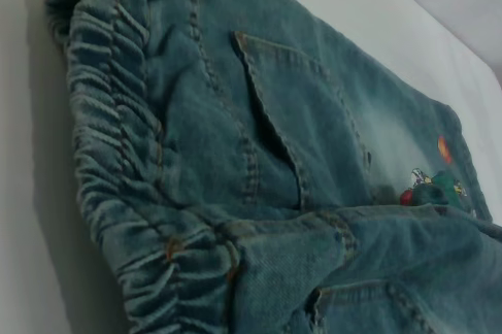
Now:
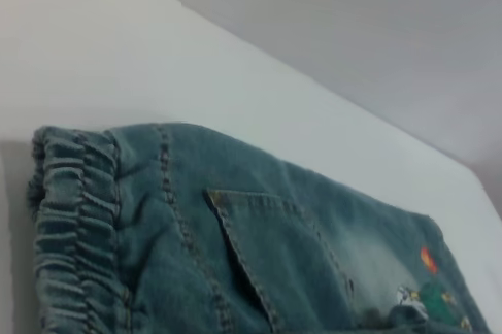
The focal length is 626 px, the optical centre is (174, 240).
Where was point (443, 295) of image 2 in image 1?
[455, 185]
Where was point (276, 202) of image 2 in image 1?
[304, 61]
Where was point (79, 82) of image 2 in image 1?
out of view
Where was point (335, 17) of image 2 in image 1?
out of view
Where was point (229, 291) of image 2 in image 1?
[254, 138]
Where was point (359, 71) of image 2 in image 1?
out of view
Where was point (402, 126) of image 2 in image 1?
[431, 9]
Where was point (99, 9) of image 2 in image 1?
out of view
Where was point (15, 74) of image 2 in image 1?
out of view
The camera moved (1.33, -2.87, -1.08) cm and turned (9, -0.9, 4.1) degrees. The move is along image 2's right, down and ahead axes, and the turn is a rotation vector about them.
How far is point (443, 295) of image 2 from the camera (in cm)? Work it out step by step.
Match in image 1: (455, 185)
Lens distortion: small
Corrected for the turn = (455, 185) rotated by (-9, 0.9, -4.1) degrees = (465, 263)
Disparity in y = 263 - 295 = -32 px
Pixels from centre = 263 - 240 = 23 px
Depth = (focal length * move down - pixels from centre * move ahead) / disparity = (626 * (-2.87) - 23 * (-1.08)) / (-32) = (-1796.62 - (-24.84)) / (-32) = -1771.78 / (-32) = 55.4 cm
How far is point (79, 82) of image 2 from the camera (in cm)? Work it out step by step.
Match in image 1: out of view, so can't triangulate
Depth by eye: about 33.7 cm
